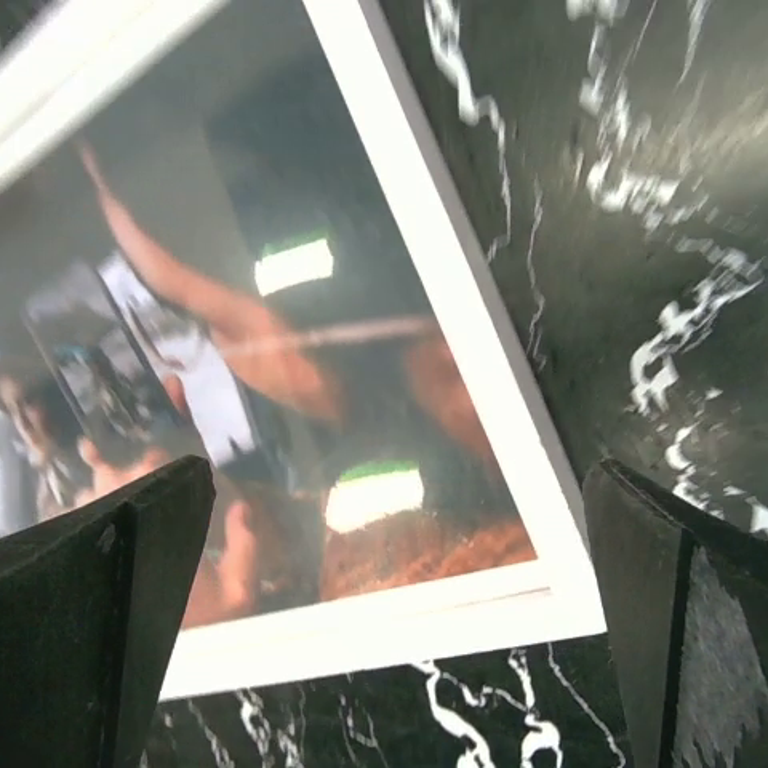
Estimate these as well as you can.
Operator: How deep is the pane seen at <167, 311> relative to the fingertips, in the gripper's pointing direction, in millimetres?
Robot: ~171 millimetres
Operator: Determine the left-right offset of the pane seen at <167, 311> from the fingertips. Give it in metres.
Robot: 0.121 metres to the left
